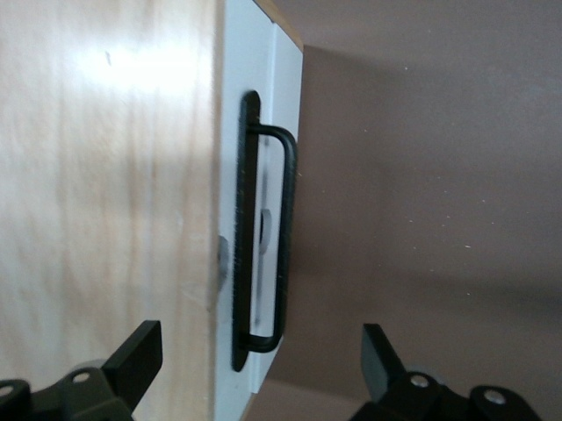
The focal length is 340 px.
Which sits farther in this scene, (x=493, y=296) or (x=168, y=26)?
(x=493, y=296)

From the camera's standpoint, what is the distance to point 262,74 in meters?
0.232

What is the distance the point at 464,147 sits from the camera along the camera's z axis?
0.334 metres

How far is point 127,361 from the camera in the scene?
0.384ft

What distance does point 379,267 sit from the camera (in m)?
0.381

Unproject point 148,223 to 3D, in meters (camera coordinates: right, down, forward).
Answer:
(-0.078, 0.005, 0.195)

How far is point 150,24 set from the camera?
6.60 inches

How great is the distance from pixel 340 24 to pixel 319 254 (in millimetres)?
245

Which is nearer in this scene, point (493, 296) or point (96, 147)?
point (96, 147)

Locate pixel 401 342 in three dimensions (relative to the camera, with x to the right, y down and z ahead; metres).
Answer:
(0.137, 0.149, 0.393)

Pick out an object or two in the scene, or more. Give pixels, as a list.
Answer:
- handle (278, 237)

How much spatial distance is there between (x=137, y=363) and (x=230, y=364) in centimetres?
12.3

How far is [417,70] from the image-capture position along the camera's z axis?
331 millimetres

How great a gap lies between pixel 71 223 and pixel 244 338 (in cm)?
13.7

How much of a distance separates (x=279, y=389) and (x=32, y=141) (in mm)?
399

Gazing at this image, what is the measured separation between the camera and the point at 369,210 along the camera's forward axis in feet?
1.218

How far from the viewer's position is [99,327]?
0.223 m

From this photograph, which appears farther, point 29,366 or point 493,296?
point 493,296
